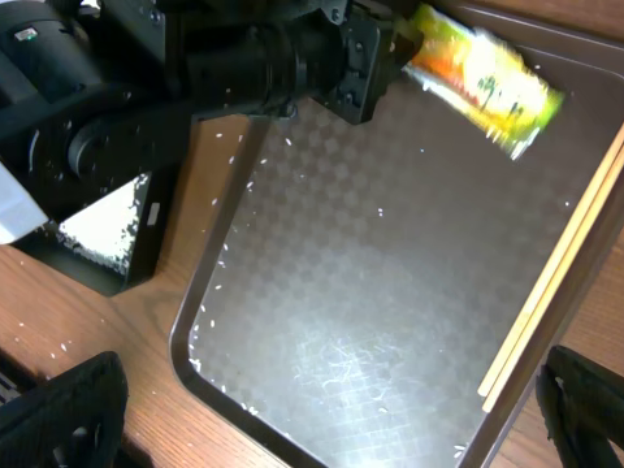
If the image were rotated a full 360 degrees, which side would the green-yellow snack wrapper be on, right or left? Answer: right
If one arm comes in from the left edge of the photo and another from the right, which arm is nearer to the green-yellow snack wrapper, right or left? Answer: right
